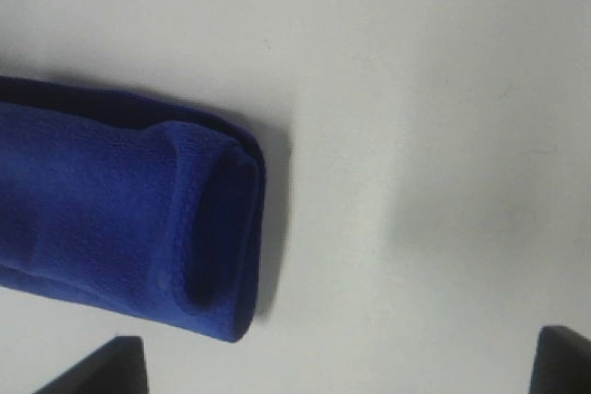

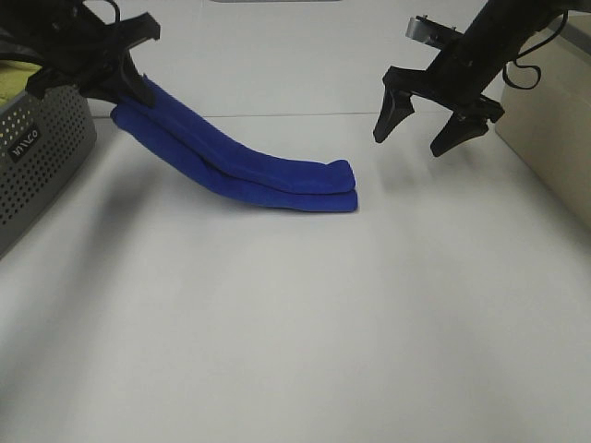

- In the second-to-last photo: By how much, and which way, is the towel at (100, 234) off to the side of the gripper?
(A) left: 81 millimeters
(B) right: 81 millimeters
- (A)
